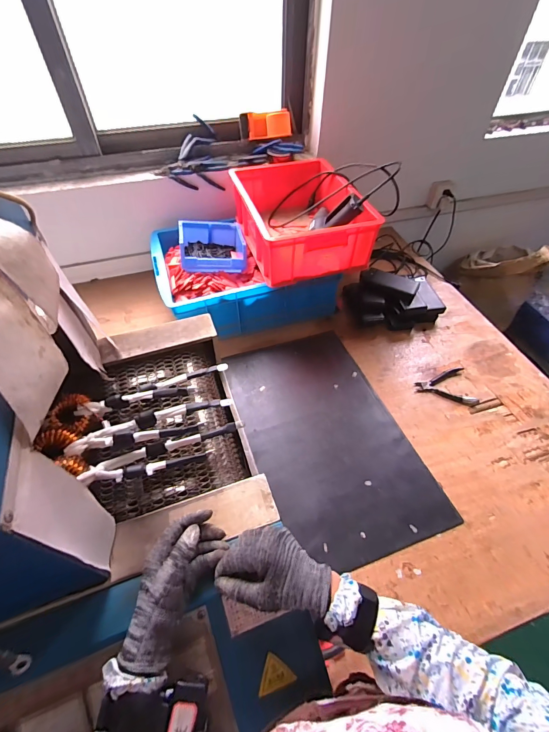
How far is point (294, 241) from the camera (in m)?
0.890
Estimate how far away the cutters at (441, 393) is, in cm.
87.7
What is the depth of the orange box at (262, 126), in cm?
104.9
